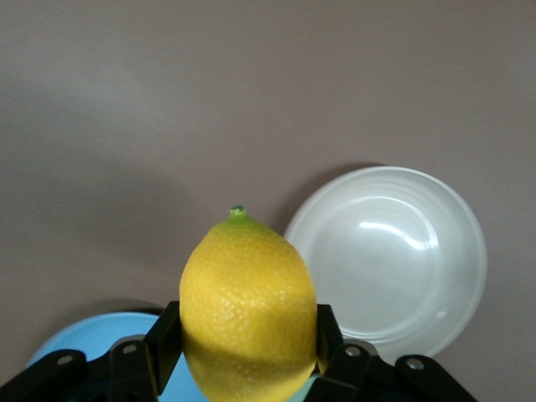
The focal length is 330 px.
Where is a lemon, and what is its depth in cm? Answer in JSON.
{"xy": [248, 305], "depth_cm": 13.0}
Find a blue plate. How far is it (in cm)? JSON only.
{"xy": [92, 335], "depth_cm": 30.1}
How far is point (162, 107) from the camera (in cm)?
29.4
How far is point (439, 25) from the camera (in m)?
0.304
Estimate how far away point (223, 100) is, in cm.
29.7
